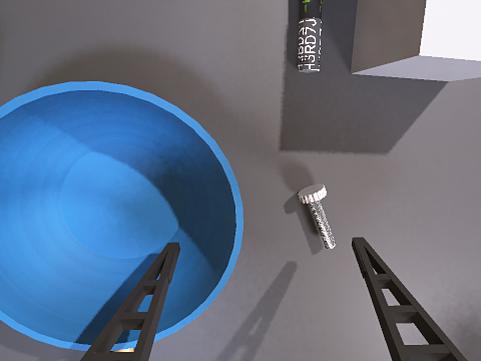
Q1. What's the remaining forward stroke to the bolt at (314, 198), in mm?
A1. 21 mm.

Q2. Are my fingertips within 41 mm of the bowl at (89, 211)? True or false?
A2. False.

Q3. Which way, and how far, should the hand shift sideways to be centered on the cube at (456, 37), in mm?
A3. Right 67 mm.

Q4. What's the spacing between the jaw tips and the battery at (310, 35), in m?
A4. 0.10 m.

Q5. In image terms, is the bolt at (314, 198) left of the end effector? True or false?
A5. False.

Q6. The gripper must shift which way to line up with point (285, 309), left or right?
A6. Right.

